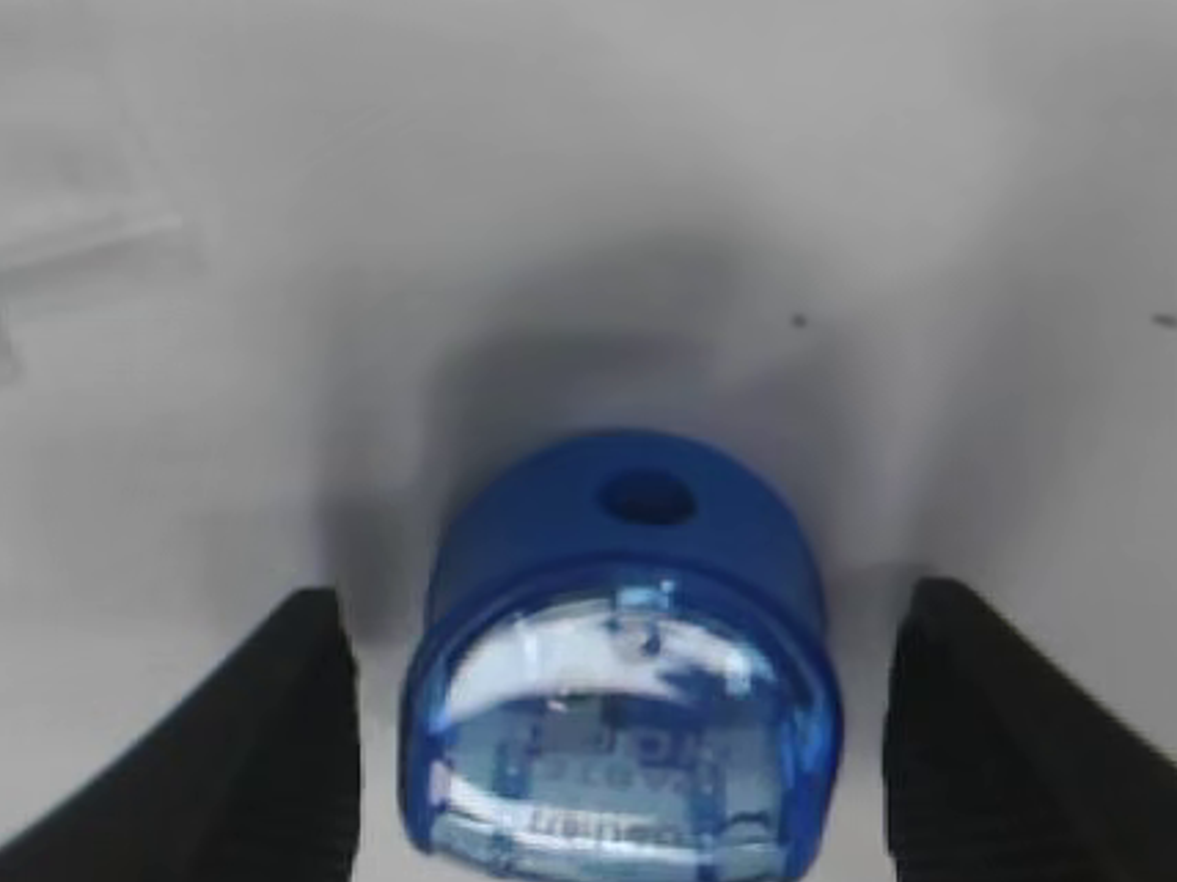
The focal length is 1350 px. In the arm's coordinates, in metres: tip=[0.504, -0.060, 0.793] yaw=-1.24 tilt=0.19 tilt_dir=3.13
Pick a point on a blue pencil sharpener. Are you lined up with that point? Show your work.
Blue pencil sharpener: at (622, 669)
Spot straight below the gripper: (614, 628)
Error right in the image ≈ 0.002 m
Error up in the image ≈ 0.008 m (measured in the arm's xy plane; from this camera angle, the point appears below the landing spot)
Image right, in the arm's axes = (cos(yaw), sin(yaw)) = (cos(-1.24), sin(-1.24)) = (0.325, -0.946)
Image up, in the arm's axes = (-sin(yaw), cos(yaw)) = (0.946, 0.325)
Move = error right · image right + error up · image up = 0.002 · (0.325, -0.946) + 0.008 · (0.946, 0.325) = (0.008, 0.001) m
New position = tip + move = (0.504, -0.060) + (0.008, 0.001) = (0.512, -0.059) m
Length of the move = √(0.008² + 0.001²) = 0.008 m
Lined up (within 0.02 m)? 0.008 < 0.02, so yes
